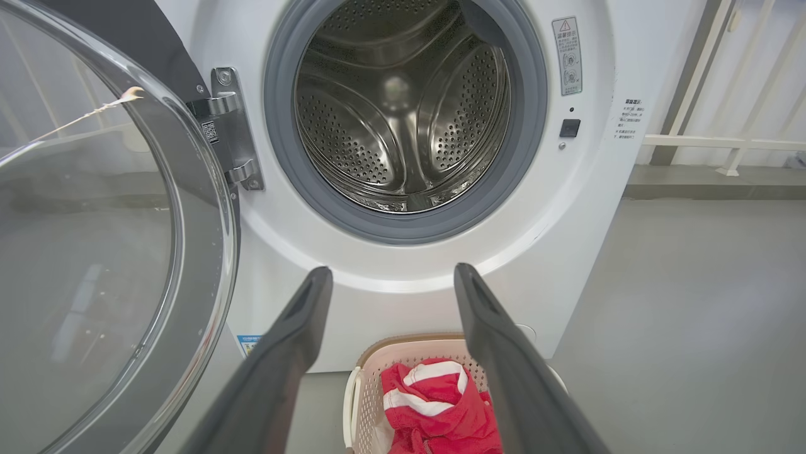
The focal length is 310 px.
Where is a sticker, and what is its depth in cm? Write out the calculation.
Location: (631, 115)
Endpoints: (623, 138), (637, 99)
Size in pixels = √((637 - 623)² + (138 - 99)²) = 41 px
Physical size ≈ 4.5 cm
Depth = focal length · physical size / size in pixels = 310 · 4.5 / 41 = 34.0 cm
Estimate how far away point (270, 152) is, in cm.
38.9
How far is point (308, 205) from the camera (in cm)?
44.2
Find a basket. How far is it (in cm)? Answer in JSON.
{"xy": [410, 349], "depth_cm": 53.9}
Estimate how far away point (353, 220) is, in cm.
46.0
